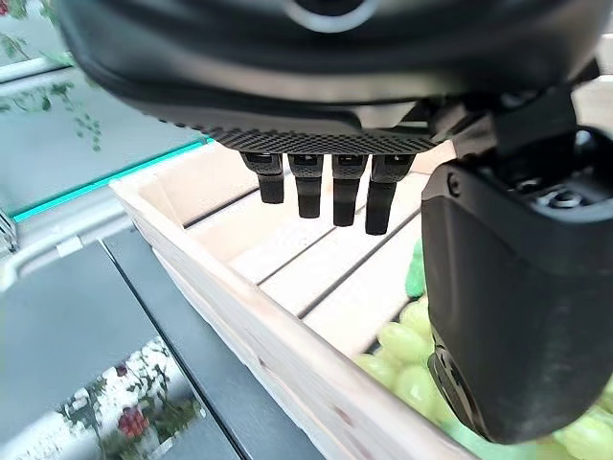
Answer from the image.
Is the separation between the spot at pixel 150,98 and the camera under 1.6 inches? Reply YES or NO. NO
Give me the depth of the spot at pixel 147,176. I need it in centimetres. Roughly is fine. 26 centimetres
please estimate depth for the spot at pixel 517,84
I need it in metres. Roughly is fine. 0.05 metres
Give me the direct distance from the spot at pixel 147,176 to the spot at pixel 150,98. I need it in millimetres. 233 millimetres
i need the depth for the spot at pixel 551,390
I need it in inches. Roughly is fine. 3 inches
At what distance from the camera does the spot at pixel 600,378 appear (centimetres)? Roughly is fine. 7 centimetres
